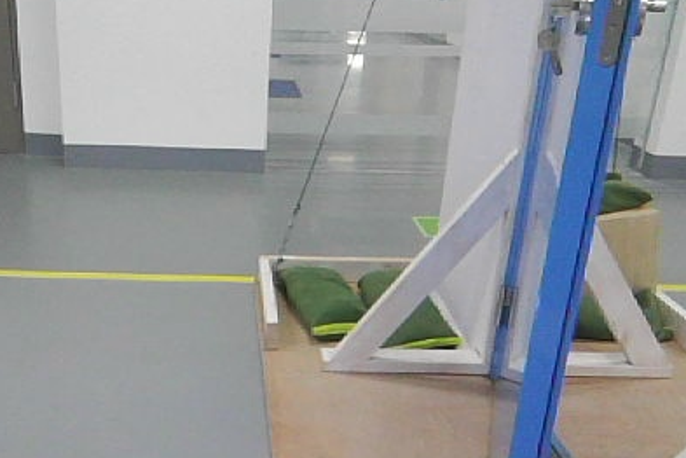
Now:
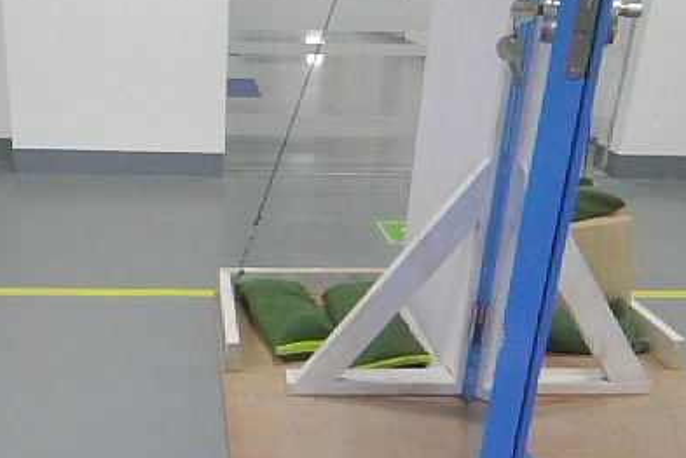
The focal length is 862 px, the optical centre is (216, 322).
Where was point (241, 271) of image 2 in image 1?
[280, 259]
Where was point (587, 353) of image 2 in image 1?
[611, 339]
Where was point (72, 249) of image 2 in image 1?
[119, 237]
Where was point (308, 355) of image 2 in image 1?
[342, 336]
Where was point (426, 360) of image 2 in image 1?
[455, 342]
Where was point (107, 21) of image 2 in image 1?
[155, 22]
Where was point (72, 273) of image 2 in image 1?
[120, 259]
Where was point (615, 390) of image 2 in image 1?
[637, 373]
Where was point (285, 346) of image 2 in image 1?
[321, 328]
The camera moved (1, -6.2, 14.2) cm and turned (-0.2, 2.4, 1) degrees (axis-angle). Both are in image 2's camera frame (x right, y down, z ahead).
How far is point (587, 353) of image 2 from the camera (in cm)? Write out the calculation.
Same point in image 1: (611, 339)
Lens distortion: small
With the camera's turn undone = (611, 339) rotated by (0.2, -2.4, -1) degrees = (568, 329)
Parallax in y = 329 - 353 = -24 px
Pixels from centre = 329 - 322 = 7 px
Depth = (focal length × move down - pixels from centre × move ahead) / parallax = (862 × (-6.2) - 7 × 14.2) / (-24) = (-5344.4 - 99.4) / (-24) = -5443.8 / (-24) = 226.8 cm
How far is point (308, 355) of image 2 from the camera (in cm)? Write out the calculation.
Same point in image 1: (342, 336)
Lens distortion: small
With the camera's turn undone = (342, 336) rotated by (0.2, -2.4, -1) degrees = (306, 331)
Parallax in y = 331 - 355 = -24 px
Pixels from centre = 331 - 322 = 9 px
Depth = (focal length × move down - pixels from centre × move ahead) / parallax = (862 × (-6.2) - 9 × 14.2) / (-24) = (-5344.4 - 127.8) / (-24) = -5472.2 / (-24) = 228.0 cm
